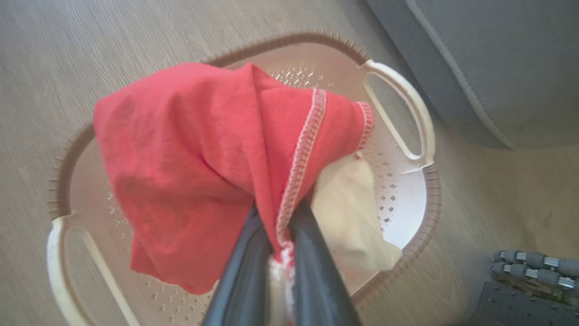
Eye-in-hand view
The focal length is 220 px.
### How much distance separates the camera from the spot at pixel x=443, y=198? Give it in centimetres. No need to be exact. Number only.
39

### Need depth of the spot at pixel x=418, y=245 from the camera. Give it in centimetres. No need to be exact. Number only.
20

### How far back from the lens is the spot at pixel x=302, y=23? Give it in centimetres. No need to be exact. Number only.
39

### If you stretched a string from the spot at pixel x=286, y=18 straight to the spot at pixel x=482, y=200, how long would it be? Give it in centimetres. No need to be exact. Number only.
49

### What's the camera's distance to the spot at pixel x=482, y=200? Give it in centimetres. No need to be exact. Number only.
40

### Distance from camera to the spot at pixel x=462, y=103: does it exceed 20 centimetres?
yes

